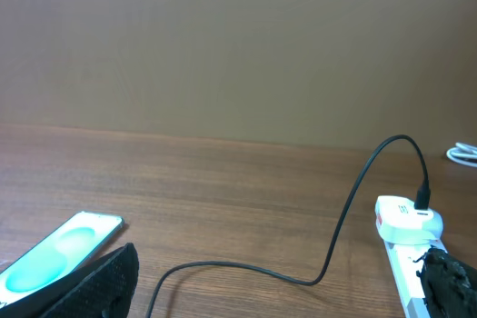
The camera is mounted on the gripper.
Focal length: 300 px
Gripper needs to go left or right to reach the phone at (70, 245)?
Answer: Left, as far as I can tell.
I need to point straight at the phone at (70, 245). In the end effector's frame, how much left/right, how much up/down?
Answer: You'd move 0.242 m to the left and 0.163 m down.
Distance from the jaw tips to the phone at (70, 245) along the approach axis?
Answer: Roughly 0.186 m ahead of the tips.
